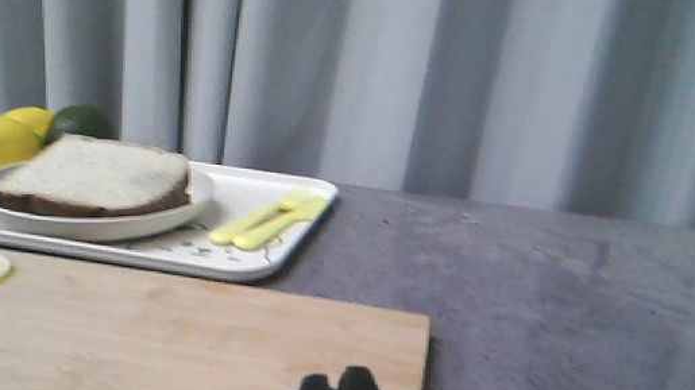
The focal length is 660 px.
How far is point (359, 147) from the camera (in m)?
0.80
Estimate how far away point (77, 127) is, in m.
0.69
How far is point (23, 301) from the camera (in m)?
0.40
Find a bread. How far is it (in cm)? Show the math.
Pixel: (81, 174)
Endpoints: (2, 176), (188, 176)
Span in the image = 188 - 2 = 186 px
Actual span ≈ 14.9 cm
Depth = focal length × actual span / span in the image = 660 × 14.9 / 186 = 52.9 cm
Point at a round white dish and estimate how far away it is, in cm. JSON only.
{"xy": [84, 228], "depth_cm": 50.4}
